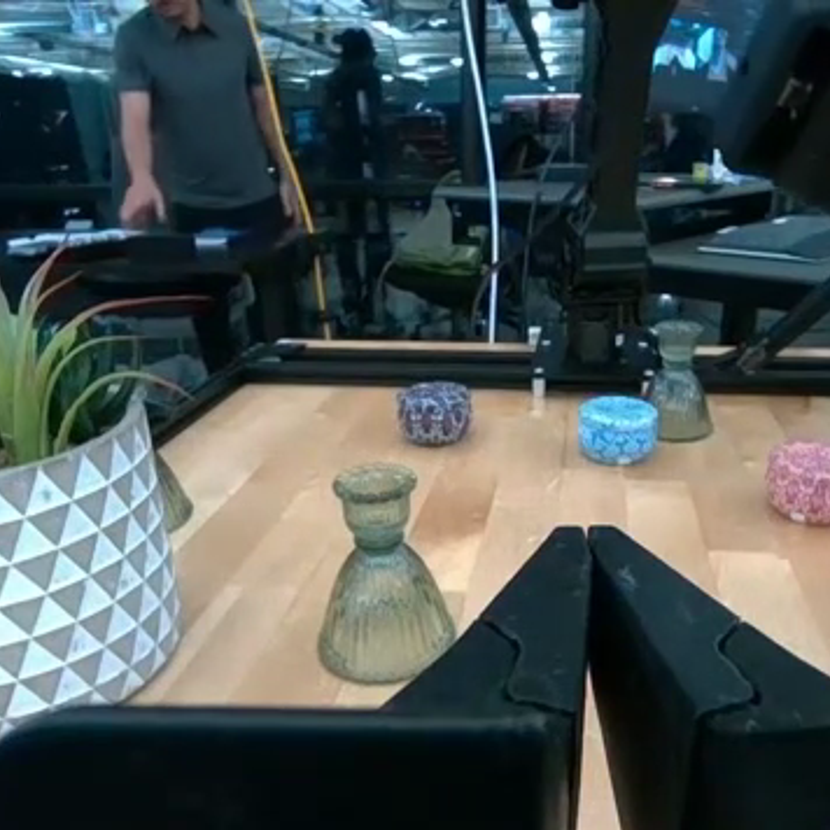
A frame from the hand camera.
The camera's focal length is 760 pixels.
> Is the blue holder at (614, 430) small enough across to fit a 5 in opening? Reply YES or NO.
YES
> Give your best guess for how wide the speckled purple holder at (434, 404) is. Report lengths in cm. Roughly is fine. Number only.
6
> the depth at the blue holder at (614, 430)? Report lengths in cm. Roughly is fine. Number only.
59
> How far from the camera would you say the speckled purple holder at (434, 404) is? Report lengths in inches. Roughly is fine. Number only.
25
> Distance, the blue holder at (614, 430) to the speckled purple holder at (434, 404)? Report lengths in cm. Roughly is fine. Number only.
15
